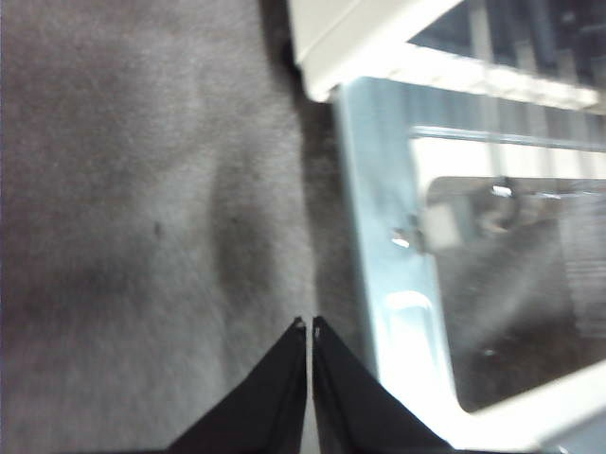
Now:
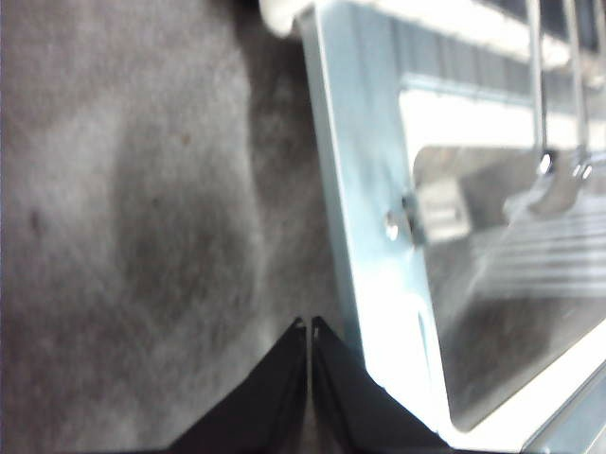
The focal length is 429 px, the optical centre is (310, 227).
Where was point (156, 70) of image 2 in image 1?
[237, 130]
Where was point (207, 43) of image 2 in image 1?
[273, 110]
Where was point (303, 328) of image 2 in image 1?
on the gripper
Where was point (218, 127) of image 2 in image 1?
[279, 167]
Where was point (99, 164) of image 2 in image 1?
[198, 193]
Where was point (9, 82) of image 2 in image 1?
[146, 142]
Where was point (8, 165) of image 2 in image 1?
[143, 194]
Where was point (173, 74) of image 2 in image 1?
[249, 132]
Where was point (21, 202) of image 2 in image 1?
[150, 217]
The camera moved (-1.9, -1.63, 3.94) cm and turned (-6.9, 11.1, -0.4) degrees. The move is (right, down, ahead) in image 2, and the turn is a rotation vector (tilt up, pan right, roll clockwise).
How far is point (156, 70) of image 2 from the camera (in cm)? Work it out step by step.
Match in image 1: (237, 130)
Lens distortion: small
Corrected for the turn = (237, 130) rotated by (6.9, -11.1, 0.4) degrees = (144, 66)
Shift in x = 144 − 156 = -12 px
Pixels from centre = 144 − 310 = -166 px
Depth = (focal length × move right − pixels from centre × move ahead) / shift = (429 × (-1.9) − (-166) × 3.94) / (-12) = (-815.1 − (-654.04)) / (-12) = -161.06 / (-12) = 13.4 cm
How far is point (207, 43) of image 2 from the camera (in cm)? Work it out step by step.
Match in image 1: (273, 110)
Lens distortion: small
Corrected for the turn = (273, 110) rotated by (6.9, -11.1, 0.4) degrees = (184, 46)
Shift in x = 184 − 207 = -23 px
Pixels from centre = 184 − 310 = -126 px
Depth = (focal length × move right − pixels from centre × move ahead) / shift = (429 × (-1.9) − (-126) × 3.94) / (-23) = (-815.1 − (-496.44)) / (-23) = -318.66 / (-23) = 13.9 cm
